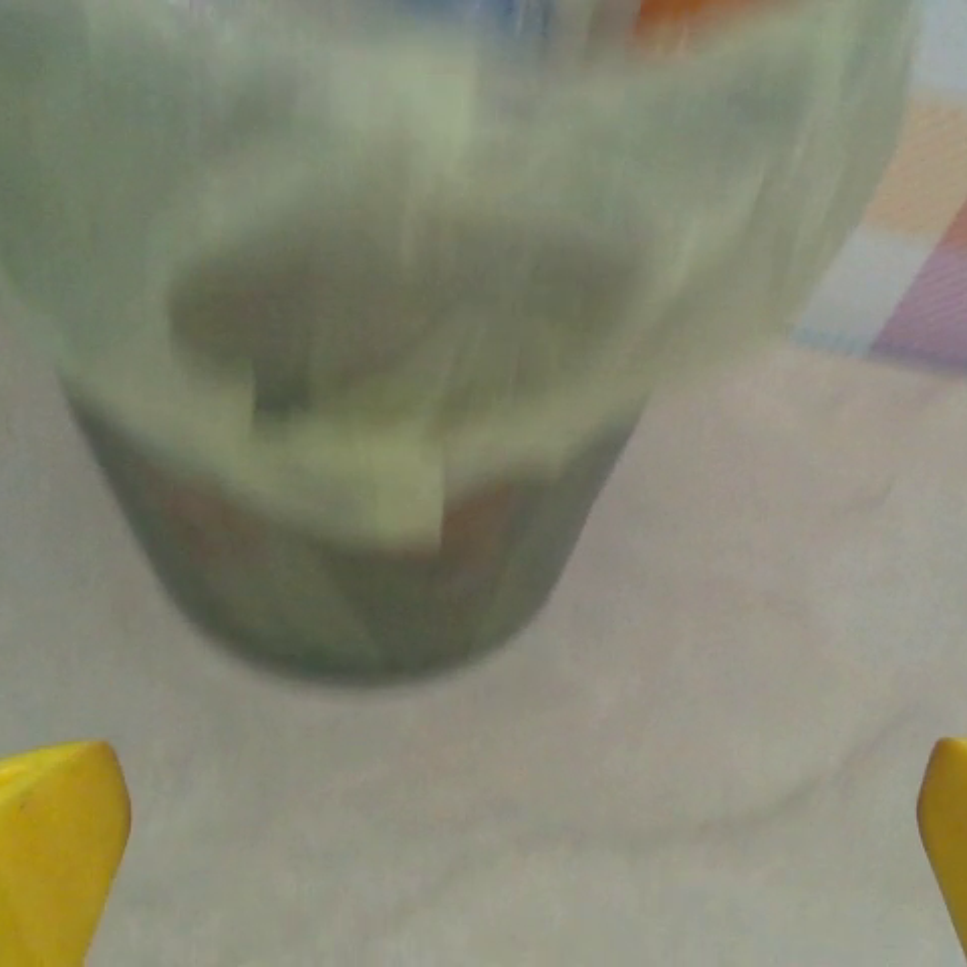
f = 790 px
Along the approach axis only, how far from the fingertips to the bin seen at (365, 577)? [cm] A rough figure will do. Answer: 14 cm
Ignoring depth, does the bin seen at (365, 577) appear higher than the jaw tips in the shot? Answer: yes
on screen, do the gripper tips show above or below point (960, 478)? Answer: below
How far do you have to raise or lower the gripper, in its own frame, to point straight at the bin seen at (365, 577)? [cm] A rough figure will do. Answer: down by 6 cm
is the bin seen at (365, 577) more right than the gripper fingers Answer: no
